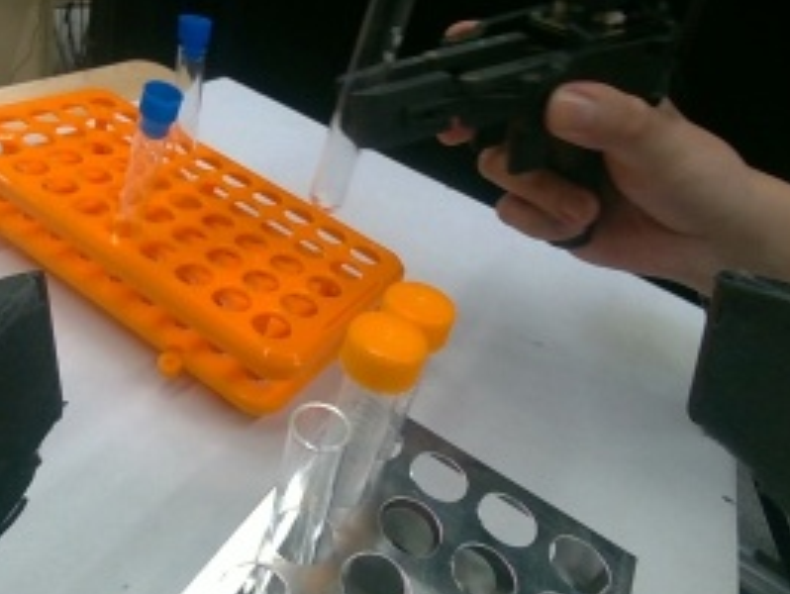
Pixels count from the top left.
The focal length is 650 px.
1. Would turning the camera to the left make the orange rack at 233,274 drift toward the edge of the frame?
No
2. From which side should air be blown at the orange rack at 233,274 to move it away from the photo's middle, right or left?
Right
